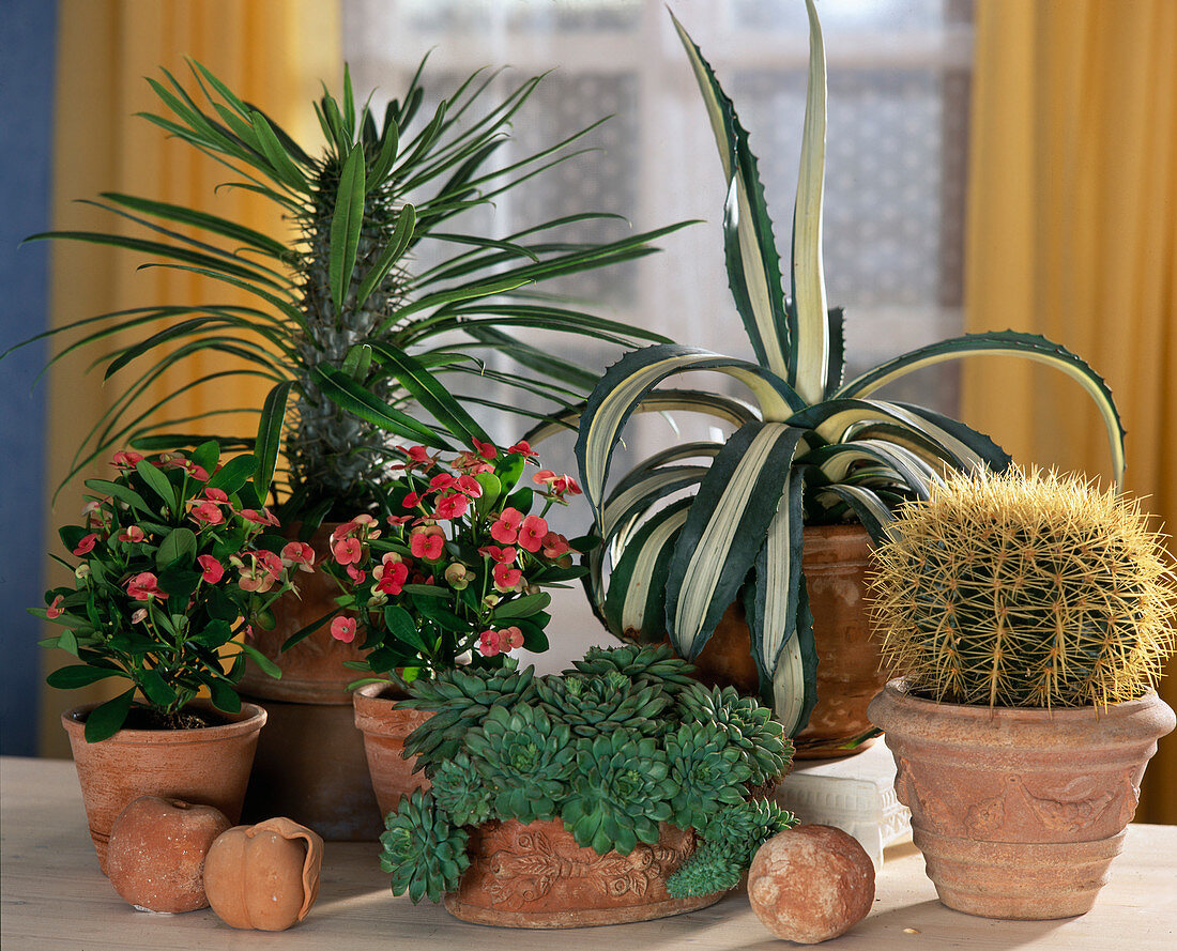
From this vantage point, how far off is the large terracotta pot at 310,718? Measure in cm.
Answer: 126.0 cm or so.
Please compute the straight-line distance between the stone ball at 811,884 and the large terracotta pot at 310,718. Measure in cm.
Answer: The distance is about 42.3 cm.
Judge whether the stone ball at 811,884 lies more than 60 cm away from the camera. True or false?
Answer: True
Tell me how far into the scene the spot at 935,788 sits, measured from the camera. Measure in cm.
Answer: It's about 105.8 cm away.
